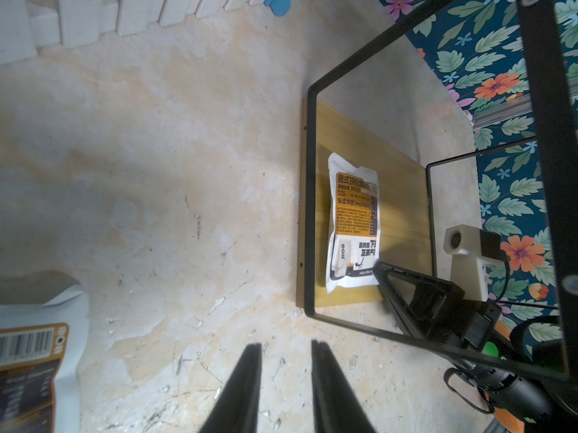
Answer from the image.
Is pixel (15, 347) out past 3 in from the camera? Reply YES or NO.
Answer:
YES.
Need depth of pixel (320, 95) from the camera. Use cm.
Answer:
Somewhere near 28.1 cm.
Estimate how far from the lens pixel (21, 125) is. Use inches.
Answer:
About 4.9 in from the camera.
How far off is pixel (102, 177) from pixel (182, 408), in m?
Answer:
0.144 m
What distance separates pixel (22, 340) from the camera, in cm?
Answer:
It's about 10.6 cm away.
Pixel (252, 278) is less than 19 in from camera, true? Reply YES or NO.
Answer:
YES.
